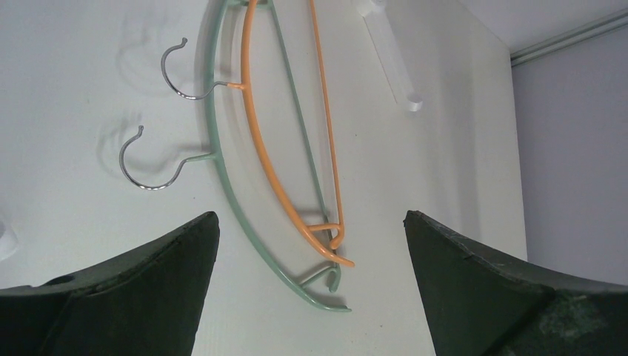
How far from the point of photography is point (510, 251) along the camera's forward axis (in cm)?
68.6

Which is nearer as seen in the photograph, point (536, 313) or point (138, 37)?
point (536, 313)

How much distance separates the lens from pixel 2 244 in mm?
203

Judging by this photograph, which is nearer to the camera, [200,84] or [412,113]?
[200,84]

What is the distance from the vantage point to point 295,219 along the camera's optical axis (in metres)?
0.338

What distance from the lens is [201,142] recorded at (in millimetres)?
305

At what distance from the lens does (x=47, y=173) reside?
9.12 inches

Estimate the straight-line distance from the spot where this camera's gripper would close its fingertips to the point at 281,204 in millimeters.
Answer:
203

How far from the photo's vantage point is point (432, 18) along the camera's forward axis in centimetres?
60.4

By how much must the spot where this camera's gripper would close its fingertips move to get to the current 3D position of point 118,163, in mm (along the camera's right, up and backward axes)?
(-161, 31, -111)

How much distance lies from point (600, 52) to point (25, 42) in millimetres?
1022

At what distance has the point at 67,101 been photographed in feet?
0.803

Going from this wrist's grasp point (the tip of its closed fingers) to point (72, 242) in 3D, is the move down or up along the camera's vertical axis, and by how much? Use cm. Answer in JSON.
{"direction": "down", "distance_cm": 3.0}

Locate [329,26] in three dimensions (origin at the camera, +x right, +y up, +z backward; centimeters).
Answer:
(1.8, 20.8, -43.1)

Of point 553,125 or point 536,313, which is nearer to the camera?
point 536,313

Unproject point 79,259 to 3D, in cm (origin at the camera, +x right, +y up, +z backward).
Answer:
(-17.7, -6.0, -23.7)

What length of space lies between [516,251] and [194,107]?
28.71 inches

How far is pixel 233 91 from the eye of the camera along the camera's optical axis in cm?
33.2

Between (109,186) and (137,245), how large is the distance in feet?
0.172

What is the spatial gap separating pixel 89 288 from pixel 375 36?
49.9cm

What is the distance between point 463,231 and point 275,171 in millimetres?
396

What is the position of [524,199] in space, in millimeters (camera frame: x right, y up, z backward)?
(527, -50, -795)

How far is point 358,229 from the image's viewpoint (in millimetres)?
416

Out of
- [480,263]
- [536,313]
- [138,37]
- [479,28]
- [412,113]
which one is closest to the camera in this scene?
[536,313]

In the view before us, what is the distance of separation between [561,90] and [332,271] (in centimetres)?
78.1

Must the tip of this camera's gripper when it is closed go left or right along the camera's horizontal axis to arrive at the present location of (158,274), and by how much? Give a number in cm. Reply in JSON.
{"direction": "left", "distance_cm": 4.4}

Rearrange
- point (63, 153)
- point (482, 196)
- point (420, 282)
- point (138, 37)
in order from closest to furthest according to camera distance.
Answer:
1. point (420, 282)
2. point (63, 153)
3. point (138, 37)
4. point (482, 196)
